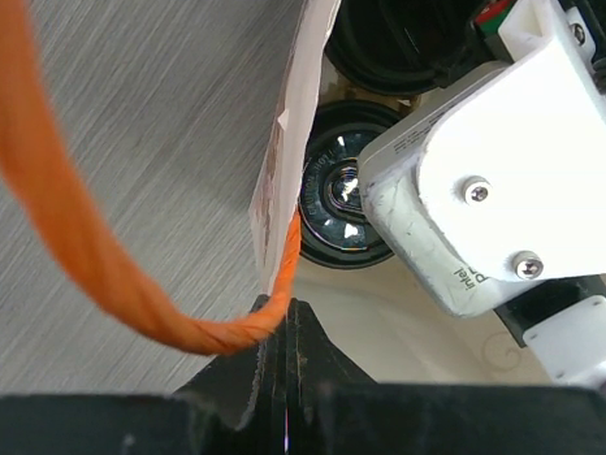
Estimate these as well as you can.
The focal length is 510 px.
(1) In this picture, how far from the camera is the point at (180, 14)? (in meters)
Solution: 0.344 meters
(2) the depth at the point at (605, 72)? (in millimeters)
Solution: 122 millimeters
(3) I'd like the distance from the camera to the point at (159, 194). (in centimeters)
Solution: 37.4 centimeters
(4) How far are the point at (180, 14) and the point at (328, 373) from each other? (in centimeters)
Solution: 31.8 centimeters
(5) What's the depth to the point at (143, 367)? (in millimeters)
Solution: 409 millimeters
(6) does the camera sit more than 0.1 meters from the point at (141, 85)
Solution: yes
